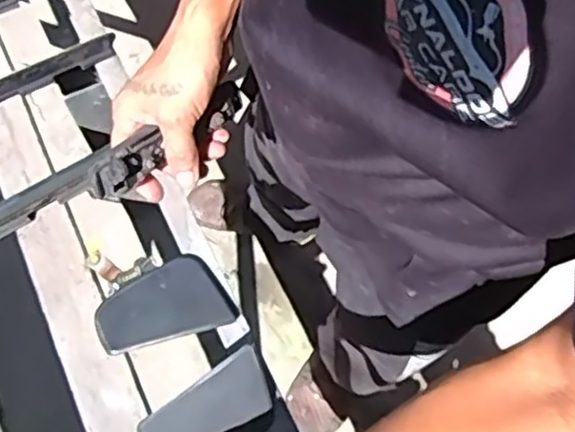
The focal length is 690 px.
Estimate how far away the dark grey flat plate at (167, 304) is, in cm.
59.8
